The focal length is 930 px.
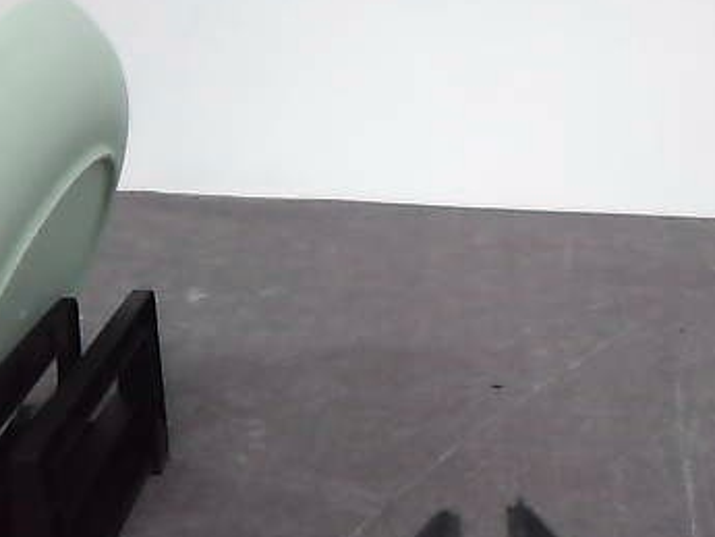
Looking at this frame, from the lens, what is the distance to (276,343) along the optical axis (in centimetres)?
52.4

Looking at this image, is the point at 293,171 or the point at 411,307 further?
the point at 293,171

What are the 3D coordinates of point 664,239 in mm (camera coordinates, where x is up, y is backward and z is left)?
(23, -692, -232)

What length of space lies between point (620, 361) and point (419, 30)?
0.327 m

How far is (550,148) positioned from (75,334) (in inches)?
18.11

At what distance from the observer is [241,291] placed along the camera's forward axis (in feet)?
1.927

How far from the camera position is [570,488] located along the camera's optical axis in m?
0.394

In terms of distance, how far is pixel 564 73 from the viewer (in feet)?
2.356

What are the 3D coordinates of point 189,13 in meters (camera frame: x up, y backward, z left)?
(0.186, -0.722, 0.121)

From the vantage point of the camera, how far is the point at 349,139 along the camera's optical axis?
747 millimetres

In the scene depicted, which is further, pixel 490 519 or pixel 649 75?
pixel 649 75

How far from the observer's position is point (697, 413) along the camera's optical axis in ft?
1.480

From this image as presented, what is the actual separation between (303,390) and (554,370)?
5.28 inches

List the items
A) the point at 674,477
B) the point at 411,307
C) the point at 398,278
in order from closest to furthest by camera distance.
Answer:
the point at 674,477, the point at 411,307, the point at 398,278

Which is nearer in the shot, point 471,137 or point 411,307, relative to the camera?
point 411,307

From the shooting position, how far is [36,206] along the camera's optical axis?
0.902ft

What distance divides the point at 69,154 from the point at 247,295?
0.296 meters

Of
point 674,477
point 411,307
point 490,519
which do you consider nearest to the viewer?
point 490,519

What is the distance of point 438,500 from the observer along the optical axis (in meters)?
0.385

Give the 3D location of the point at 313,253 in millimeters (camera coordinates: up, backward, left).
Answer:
(10, -646, 29)

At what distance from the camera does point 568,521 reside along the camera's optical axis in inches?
14.63

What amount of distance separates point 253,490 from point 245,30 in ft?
1.399

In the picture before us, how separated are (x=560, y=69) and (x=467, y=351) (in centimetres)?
30.0
